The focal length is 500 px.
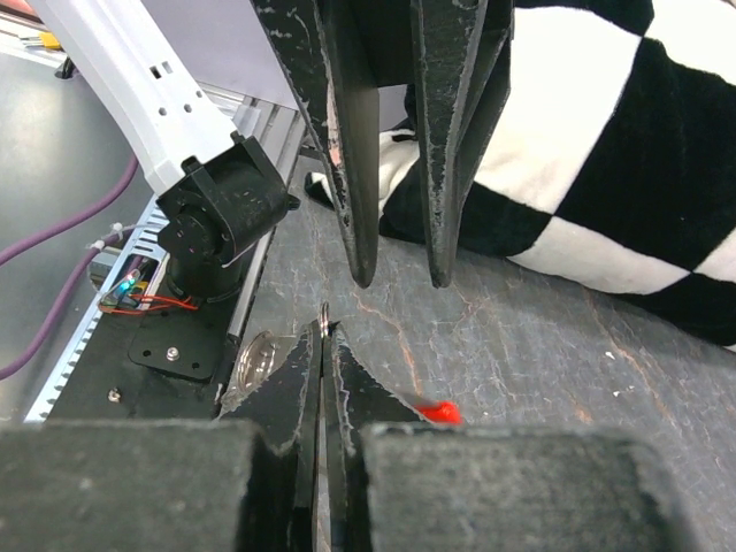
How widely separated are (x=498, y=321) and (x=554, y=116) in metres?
0.210

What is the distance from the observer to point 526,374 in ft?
1.645

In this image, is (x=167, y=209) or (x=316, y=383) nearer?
(x=316, y=383)

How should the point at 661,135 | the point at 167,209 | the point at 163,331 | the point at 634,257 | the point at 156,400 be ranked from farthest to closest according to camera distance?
the point at 634,257, the point at 661,135, the point at 163,331, the point at 156,400, the point at 167,209

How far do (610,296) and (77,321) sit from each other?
0.571 metres

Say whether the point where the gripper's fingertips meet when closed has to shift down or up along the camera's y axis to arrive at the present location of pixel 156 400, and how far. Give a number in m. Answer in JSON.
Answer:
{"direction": "down", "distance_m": 0.079}

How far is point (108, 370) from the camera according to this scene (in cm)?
37.1

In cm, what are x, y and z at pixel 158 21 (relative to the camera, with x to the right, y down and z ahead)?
(-26.2, -31.7, 59.7)

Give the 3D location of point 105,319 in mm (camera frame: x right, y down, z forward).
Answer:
(-219, 36, 397)

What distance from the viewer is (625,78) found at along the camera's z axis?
0.421 m

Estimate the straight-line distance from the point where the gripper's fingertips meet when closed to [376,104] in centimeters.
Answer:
8.6

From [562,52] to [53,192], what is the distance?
479mm

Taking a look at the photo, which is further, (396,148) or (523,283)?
(523,283)

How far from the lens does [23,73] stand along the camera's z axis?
1.808 feet

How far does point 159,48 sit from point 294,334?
253mm

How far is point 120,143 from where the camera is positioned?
1.730 feet

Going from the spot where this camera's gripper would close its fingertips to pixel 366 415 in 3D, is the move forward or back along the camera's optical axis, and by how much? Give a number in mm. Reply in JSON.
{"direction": "back", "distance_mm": 69}

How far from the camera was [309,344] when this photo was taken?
0.400 ft

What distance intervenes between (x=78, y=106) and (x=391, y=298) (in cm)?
41.8

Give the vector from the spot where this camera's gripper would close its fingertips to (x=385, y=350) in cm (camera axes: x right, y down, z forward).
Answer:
(2.9, 5.2, 32.0)

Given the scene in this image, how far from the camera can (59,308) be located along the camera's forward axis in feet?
1.268

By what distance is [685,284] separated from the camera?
51.0 centimetres

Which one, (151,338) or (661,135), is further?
(661,135)

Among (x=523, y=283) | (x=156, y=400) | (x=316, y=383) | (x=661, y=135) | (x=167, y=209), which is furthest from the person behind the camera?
(x=523, y=283)

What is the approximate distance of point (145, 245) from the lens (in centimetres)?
45.9

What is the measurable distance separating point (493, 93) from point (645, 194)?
1.136 ft

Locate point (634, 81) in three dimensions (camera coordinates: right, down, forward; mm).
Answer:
(216, -159, 422)
